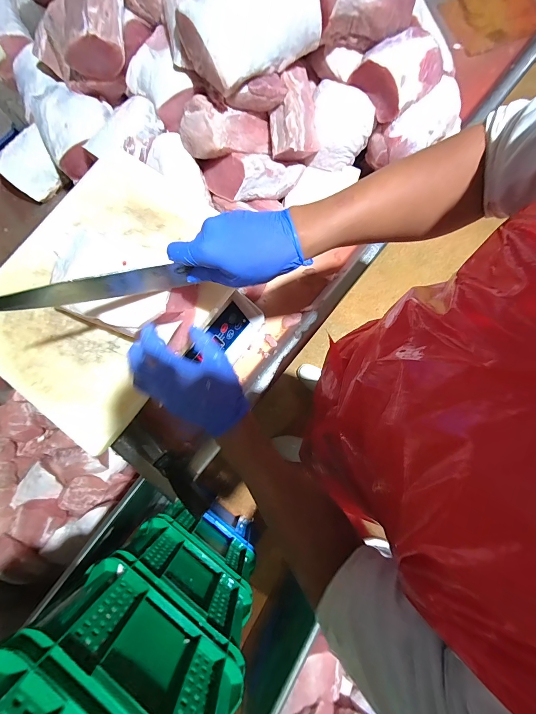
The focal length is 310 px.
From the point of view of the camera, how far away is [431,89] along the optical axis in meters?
0.573

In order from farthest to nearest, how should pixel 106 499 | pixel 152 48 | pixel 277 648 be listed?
1. pixel 277 648
2. pixel 106 499
3. pixel 152 48

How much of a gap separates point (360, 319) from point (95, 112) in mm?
1240

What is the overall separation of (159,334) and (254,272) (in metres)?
0.152

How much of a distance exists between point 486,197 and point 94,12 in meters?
0.661

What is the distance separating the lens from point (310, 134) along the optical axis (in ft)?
1.876

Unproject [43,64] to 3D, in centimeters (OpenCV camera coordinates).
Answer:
(-48.3, -62.9, 67.2)

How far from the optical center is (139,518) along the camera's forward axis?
40.64 inches

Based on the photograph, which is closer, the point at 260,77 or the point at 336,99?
the point at 260,77

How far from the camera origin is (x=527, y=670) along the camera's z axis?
0.121 m

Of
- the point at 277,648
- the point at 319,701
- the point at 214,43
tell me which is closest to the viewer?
the point at 214,43

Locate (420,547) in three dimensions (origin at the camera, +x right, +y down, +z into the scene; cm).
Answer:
(8.2, 10.3, 17.0)

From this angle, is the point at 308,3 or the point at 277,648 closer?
the point at 308,3

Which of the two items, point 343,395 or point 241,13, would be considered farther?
point 241,13

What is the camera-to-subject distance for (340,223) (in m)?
0.306

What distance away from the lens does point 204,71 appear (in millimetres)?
494

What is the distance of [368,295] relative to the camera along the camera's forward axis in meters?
1.536

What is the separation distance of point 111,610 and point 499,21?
1535 millimetres

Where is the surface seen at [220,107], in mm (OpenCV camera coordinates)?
(-80, -422, 529)

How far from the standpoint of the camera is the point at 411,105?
57.6 centimetres

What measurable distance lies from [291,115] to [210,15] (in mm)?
171

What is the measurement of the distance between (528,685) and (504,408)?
11.0 centimetres

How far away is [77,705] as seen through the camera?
1.173ft
